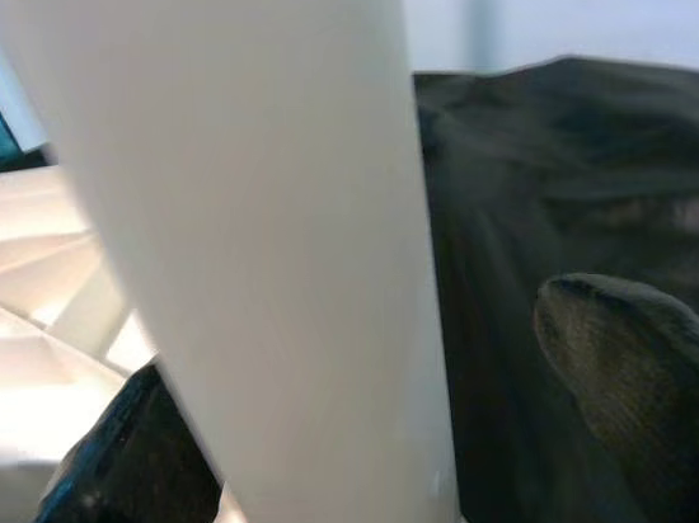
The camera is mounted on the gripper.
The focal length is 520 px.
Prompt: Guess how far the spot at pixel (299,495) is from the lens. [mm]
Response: 66 millimetres

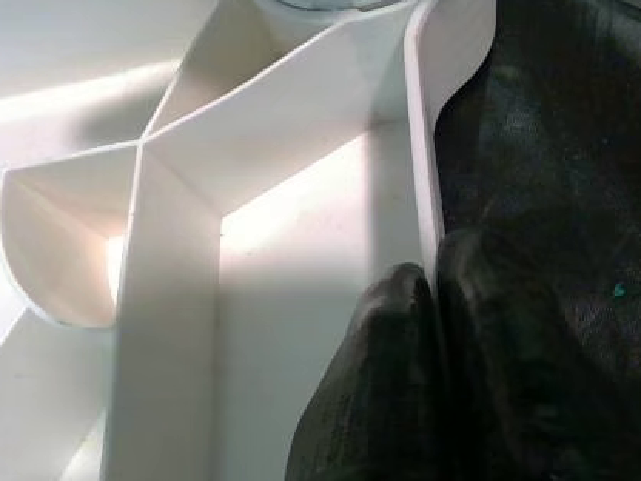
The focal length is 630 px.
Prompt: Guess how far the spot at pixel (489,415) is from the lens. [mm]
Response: 63 millimetres

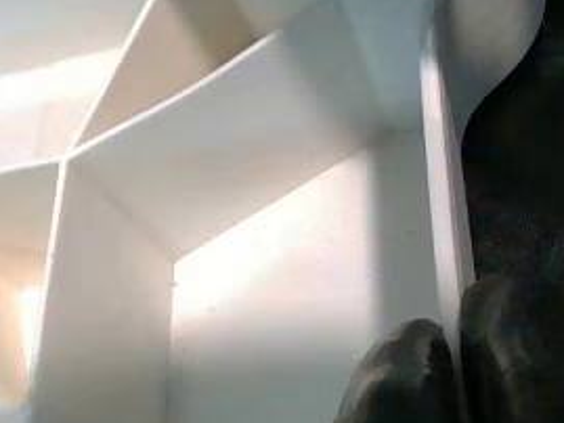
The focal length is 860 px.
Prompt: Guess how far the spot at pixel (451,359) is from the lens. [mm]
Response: 85 millimetres

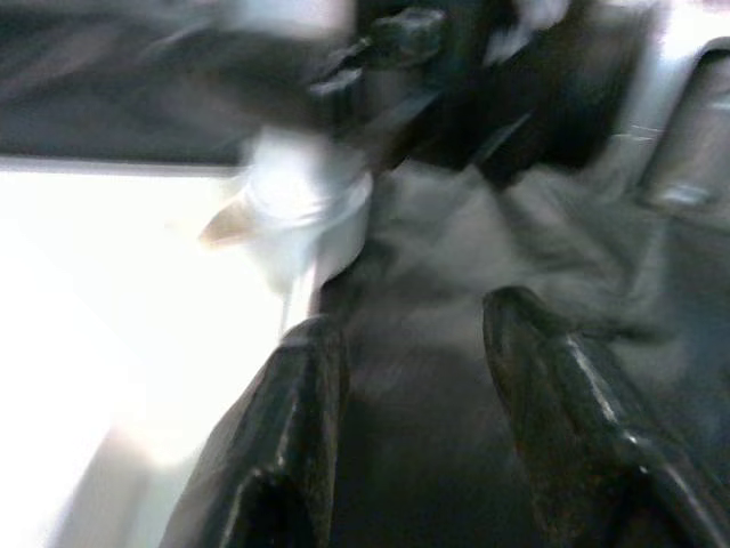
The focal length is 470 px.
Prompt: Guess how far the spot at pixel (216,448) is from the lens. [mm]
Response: 61 millimetres

